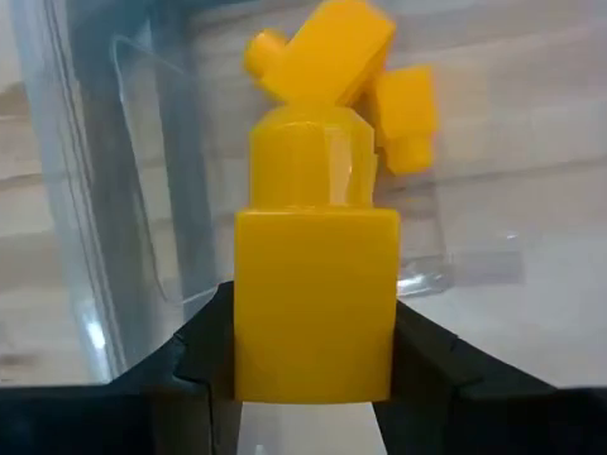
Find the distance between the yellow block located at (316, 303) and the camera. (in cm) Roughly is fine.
around 8 centimetres

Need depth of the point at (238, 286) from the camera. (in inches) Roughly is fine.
around 3 inches

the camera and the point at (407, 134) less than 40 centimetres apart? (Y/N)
Y

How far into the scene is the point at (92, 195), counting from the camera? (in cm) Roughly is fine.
around 27 centimetres

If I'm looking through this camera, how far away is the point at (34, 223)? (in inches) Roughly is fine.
around 11 inches

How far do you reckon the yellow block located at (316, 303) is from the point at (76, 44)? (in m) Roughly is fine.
around 0.28 metres

